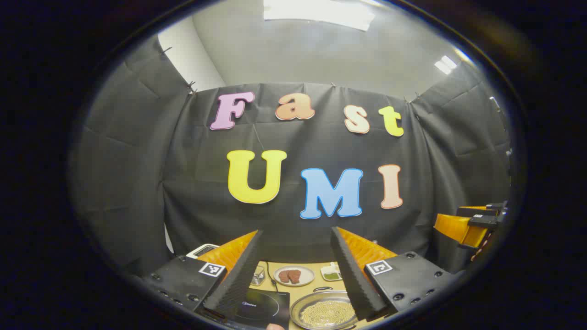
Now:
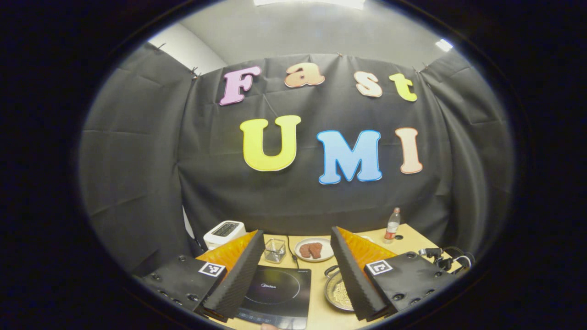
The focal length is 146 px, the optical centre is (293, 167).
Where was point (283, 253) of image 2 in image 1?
[263, 277]
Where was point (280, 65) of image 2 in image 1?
[273, 94]
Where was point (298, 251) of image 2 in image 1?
[277, 277]
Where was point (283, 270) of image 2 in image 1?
[262, 291]
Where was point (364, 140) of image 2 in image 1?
[346, 178]
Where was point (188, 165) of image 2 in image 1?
[173, 185]
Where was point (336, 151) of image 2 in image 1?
[318, 189]
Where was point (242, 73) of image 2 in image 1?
[236, 98]
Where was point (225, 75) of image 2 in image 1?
[220, 97]
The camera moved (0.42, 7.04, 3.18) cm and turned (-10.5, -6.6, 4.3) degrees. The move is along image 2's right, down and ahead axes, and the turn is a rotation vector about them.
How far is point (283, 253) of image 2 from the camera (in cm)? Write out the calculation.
Match in image 1: (263, 277)
Lens distortion: too large to triangulate
Depth by eye ≈ 63.0 cm
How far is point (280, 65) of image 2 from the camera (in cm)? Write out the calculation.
Match in image 1: (273, 94)
Lens distortion: too large to triangulate
Depth by eye ≈ 79.9 cm
